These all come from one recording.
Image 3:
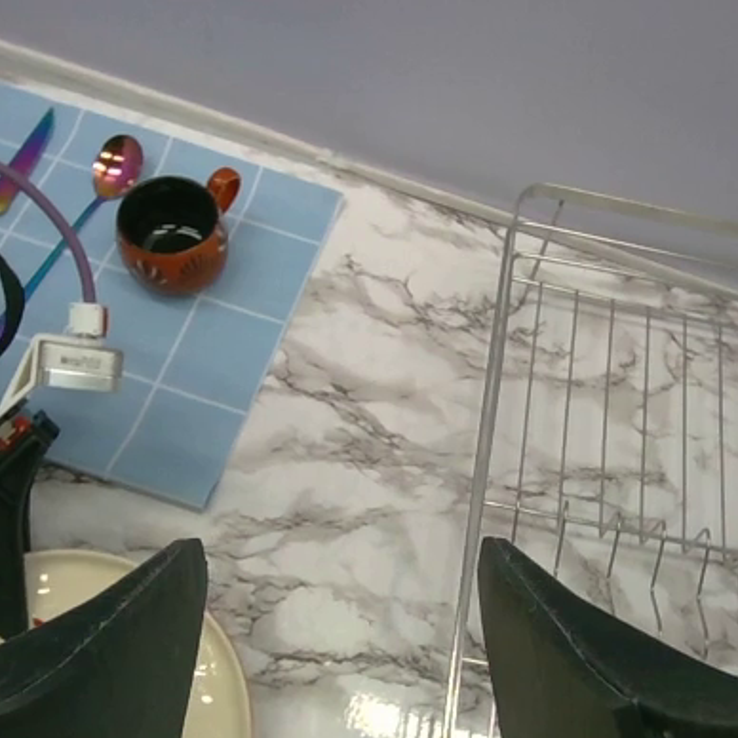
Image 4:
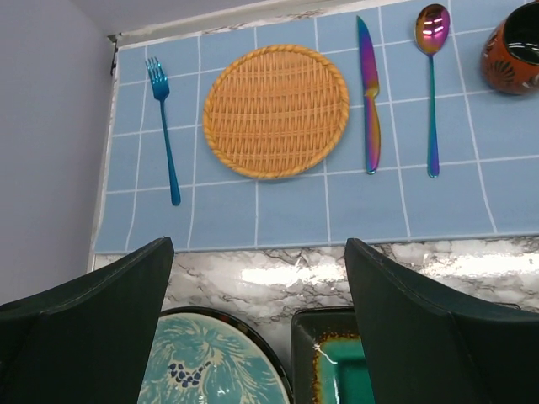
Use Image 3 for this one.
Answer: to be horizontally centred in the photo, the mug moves right.
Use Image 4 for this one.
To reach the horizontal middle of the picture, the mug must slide left.
